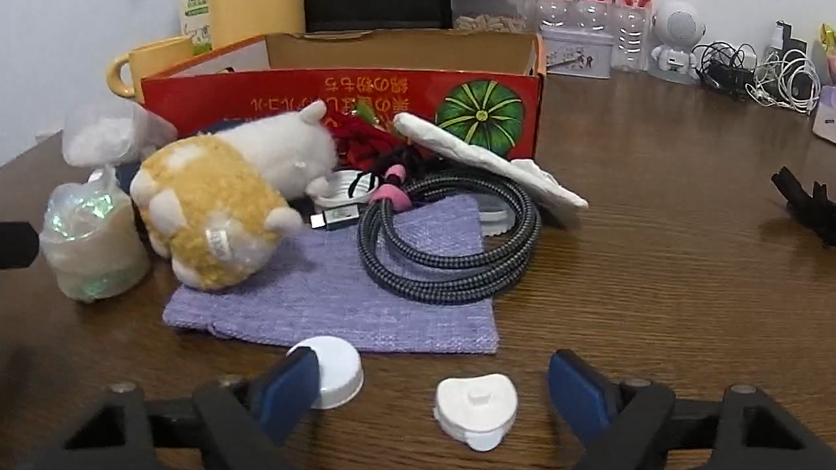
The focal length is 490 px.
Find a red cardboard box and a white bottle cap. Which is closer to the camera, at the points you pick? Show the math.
Red cardboard box: pixel (476, 84), depth ≈ 29.8 cm
White bottle cap: pixel (473, 412), depth ≈ 15.1 cm
Depths: 15.1 < 29.8
Answer: white bottle cap
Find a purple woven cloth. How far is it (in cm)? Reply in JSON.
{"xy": [313, 288], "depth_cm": 21.2}
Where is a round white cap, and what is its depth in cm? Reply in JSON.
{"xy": [338, 359], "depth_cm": 17.0}
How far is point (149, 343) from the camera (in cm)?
18.5
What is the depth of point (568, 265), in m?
0.238
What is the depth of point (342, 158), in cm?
29.9
